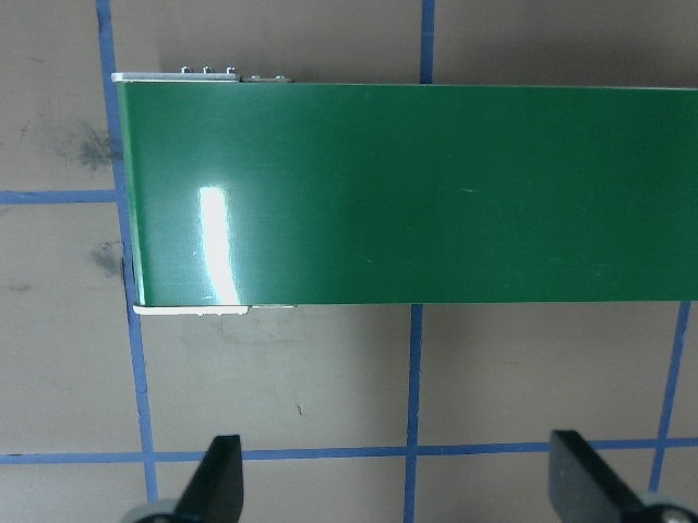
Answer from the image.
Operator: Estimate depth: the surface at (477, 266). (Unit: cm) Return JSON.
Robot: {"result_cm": 35.8}
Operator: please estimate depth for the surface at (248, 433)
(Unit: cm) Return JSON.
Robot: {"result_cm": 45.6}
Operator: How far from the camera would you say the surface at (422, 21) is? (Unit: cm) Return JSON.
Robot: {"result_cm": 38.4}
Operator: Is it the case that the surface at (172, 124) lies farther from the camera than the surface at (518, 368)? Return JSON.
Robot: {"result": false}
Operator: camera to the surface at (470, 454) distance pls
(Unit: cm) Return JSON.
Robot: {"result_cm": 47.2}
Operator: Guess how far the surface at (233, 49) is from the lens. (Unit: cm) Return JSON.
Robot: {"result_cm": 38.2}
